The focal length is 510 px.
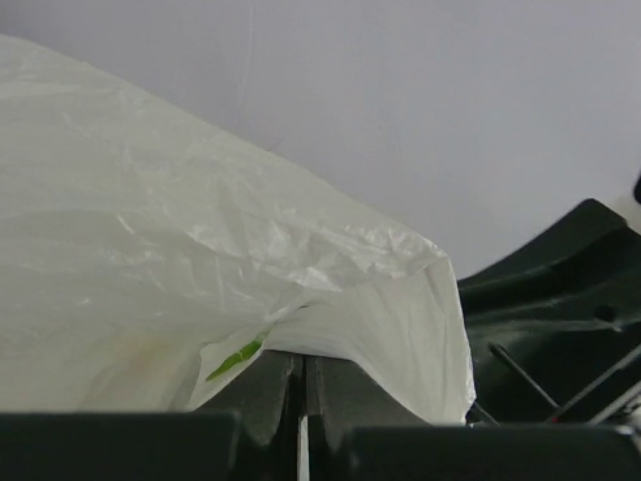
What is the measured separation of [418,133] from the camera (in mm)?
682

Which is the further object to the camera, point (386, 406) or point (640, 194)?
point (640, 194)

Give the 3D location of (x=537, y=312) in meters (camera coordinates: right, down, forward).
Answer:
(0.084, 0.028, 0.198)

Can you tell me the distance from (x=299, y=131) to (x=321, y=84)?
0.208 feet

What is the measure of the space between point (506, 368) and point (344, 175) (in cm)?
51.1

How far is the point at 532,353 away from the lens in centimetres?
20.5

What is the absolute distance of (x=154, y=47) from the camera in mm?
564

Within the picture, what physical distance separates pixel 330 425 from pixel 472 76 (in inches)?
25.81

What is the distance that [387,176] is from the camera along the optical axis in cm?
70.6

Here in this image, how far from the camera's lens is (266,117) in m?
0.63

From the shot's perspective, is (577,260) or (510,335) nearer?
(510,335)

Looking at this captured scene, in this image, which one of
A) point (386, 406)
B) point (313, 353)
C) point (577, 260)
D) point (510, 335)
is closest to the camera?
point (386, 406)

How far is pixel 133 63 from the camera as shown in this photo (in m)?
0.57

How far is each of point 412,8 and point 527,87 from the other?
0.20 metres

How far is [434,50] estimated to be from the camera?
0.63 meters

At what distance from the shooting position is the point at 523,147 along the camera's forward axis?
724mm

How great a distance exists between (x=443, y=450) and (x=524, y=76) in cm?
72.0

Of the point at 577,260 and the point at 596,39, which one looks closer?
the point at 577,260

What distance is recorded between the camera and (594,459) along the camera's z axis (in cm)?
3.2

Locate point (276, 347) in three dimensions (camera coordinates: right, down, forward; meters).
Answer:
(-0.010, 0.024, 0.113)

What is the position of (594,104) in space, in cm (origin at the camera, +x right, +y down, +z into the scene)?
(37.6, -18.6, 70.9)

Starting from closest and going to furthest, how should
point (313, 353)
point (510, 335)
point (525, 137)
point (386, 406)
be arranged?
point (386, 406)
point (313, 353)
point (510, 335)
point (525, 137)

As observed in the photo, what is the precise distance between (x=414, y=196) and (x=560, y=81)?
239 mm
